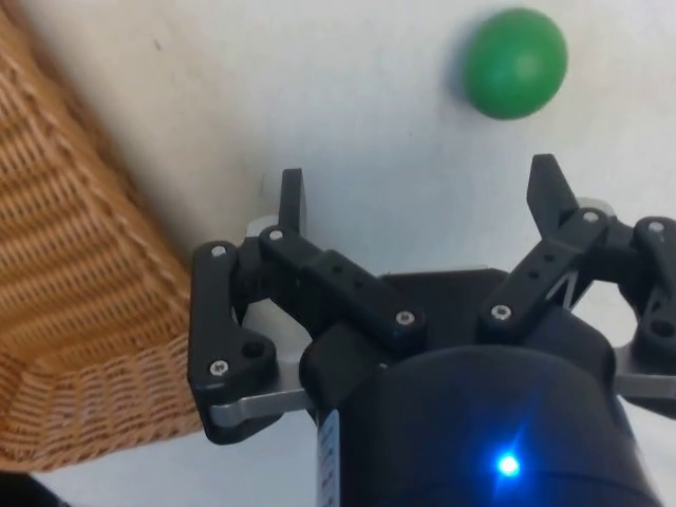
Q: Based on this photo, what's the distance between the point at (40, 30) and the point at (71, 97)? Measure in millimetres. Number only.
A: 31
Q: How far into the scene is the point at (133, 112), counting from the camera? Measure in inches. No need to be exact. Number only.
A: 12
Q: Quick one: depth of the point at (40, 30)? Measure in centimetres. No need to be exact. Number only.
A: 29
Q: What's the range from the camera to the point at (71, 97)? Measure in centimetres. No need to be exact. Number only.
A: 29
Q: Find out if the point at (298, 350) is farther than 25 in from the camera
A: no
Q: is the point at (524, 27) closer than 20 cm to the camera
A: no
